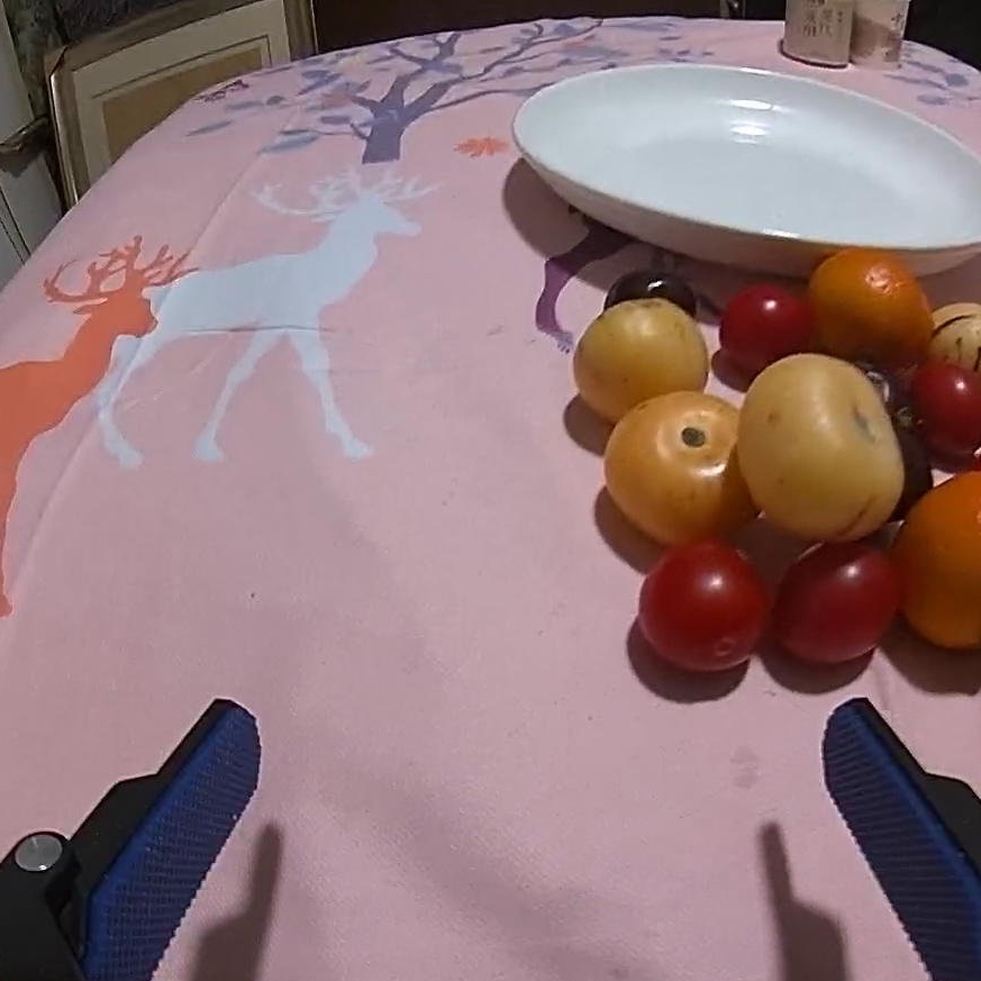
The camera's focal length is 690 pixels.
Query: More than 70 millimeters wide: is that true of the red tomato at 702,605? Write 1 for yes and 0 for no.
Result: 0
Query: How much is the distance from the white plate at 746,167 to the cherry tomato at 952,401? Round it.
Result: about 21 centimeters
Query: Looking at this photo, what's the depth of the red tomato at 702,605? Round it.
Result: about 15 centimeters
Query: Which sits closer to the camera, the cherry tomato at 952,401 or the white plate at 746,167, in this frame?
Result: the cherry tomato
